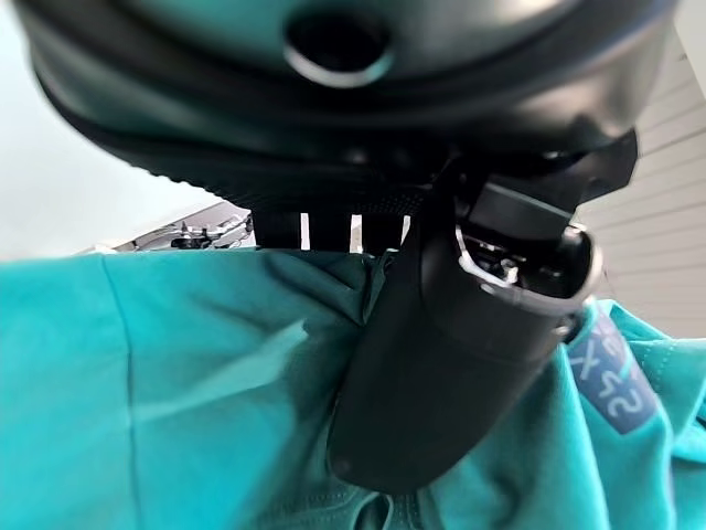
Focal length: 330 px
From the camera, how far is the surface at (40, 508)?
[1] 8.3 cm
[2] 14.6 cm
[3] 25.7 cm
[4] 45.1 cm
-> 1
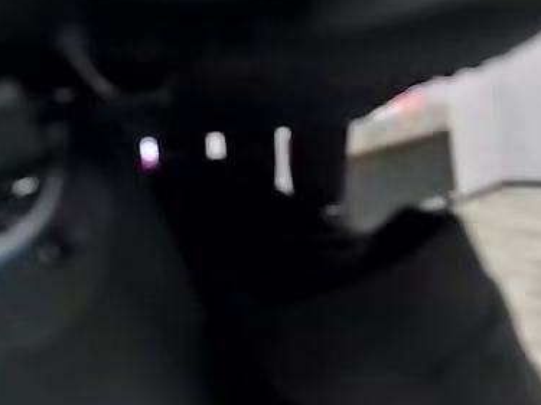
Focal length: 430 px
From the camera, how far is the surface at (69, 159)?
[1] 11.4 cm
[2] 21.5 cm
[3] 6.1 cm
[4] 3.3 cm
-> 3
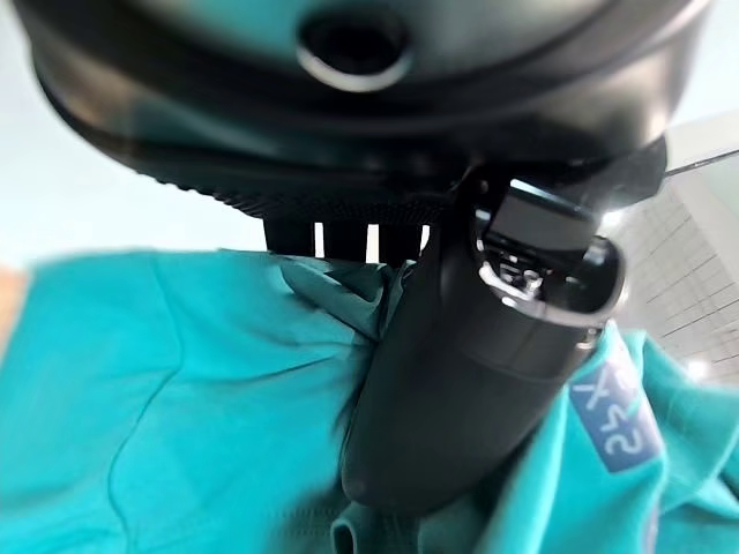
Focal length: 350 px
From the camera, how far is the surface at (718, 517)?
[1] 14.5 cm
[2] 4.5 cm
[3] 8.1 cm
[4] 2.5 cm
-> 3
